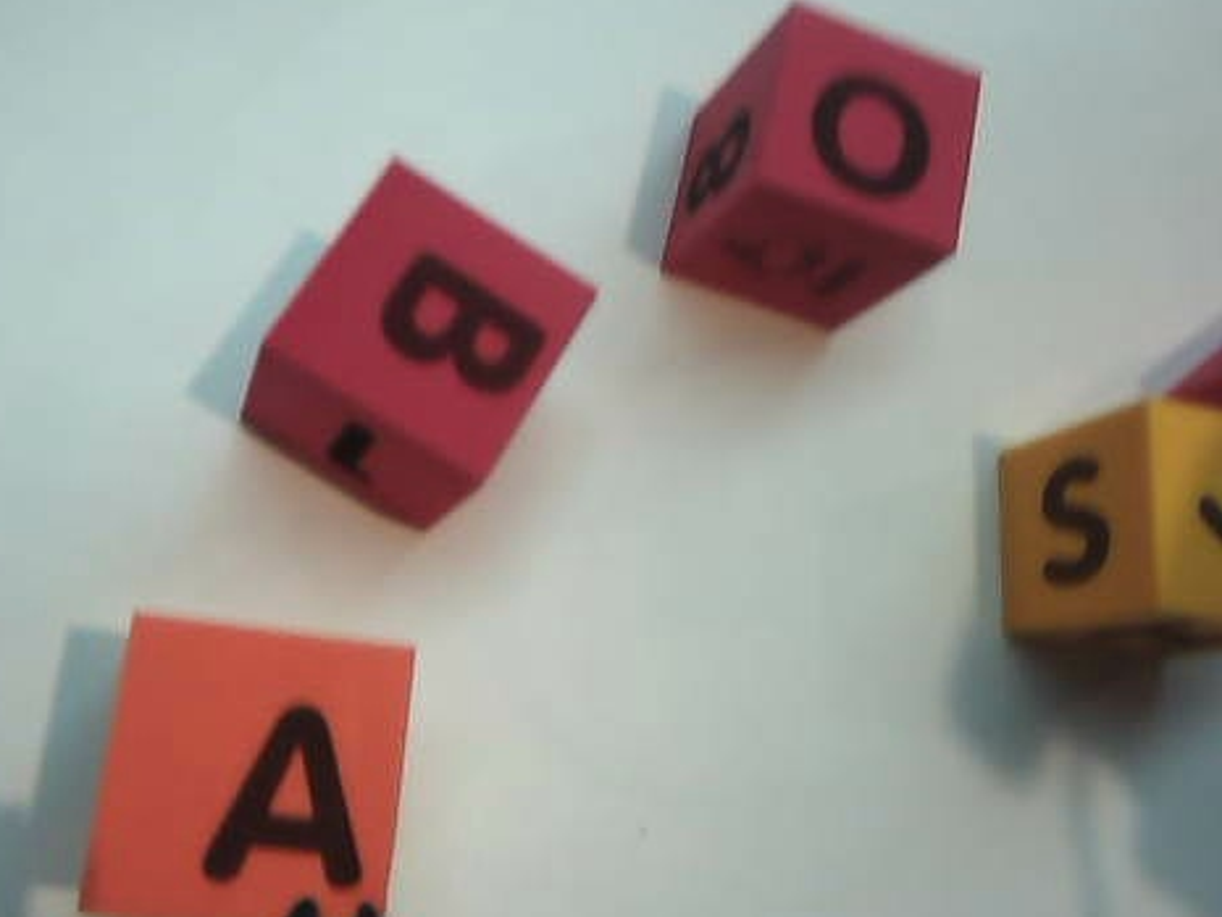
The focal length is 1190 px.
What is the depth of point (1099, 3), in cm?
37.2
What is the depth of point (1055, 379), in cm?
33.1
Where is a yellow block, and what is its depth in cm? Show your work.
Location: (1128, 511)
Endpoints: (1132, 408), (1132, 634)
Size in pixels = 634 - 408 = 226 px
Actual size ≈ 5.2 cm
Depth = focal length × actual size / size in pixels = 1190 × 5.2 / 226 = 27.4 cm
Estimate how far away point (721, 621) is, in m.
0.289
